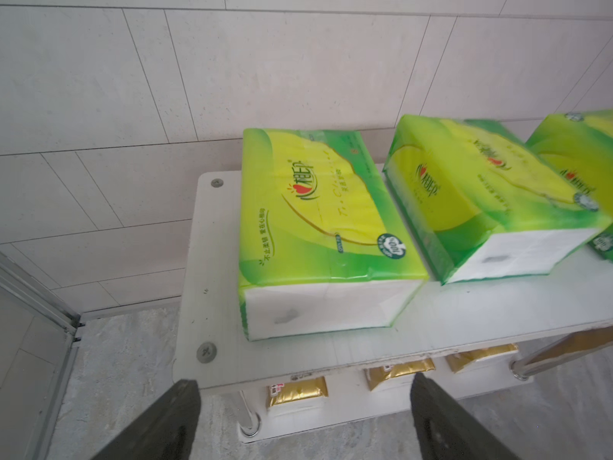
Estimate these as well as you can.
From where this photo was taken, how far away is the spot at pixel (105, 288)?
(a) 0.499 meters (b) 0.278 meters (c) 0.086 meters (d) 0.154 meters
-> (a)
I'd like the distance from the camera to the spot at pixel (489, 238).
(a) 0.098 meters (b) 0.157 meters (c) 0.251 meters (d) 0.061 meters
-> (b)
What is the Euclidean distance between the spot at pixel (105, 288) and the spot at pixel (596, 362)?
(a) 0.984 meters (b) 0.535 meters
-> (a)
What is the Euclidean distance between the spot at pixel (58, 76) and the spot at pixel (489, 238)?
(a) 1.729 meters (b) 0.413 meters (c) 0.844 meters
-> (b)
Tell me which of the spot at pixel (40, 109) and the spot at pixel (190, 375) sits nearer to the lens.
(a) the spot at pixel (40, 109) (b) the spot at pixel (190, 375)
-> (b)
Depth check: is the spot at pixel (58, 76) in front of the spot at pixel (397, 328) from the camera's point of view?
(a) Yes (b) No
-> (b)
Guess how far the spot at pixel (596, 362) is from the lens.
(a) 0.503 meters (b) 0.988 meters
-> (a)
